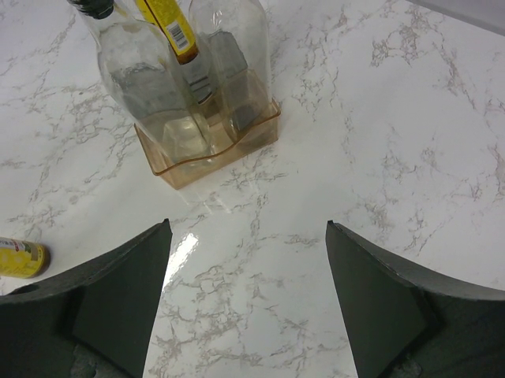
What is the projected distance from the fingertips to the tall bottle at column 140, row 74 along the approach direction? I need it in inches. 5 in
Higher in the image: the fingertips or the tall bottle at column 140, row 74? The tall bottle at column 140, row 74
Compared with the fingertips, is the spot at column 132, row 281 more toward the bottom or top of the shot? Bottom
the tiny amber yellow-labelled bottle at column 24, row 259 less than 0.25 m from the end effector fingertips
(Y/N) N
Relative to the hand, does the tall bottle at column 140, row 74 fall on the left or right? Left
